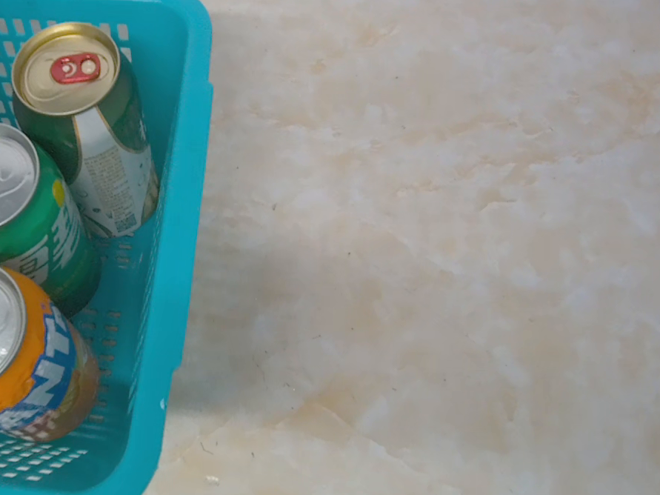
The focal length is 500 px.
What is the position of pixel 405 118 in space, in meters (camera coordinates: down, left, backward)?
(-0.084, -0.047, -0.387)

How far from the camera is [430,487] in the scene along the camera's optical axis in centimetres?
29.3

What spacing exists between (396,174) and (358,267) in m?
0.071

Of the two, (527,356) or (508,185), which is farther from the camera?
(508,185)

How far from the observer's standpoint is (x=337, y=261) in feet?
1.096

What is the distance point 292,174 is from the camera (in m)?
0.352

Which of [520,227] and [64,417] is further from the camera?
[520,227]

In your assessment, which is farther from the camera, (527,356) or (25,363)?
(527,356)

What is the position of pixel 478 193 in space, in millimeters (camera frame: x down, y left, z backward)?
(-32, -91, -373)

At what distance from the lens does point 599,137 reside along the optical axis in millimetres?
408

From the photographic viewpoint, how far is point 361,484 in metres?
0.286

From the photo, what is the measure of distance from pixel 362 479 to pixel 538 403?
0.111m

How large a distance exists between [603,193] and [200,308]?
0.900 ft

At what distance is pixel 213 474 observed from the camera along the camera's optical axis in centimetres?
26.9

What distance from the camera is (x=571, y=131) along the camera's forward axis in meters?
0.406

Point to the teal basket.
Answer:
(175,118)

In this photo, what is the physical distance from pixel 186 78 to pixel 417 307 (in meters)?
0.190

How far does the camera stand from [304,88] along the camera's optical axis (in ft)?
1.253
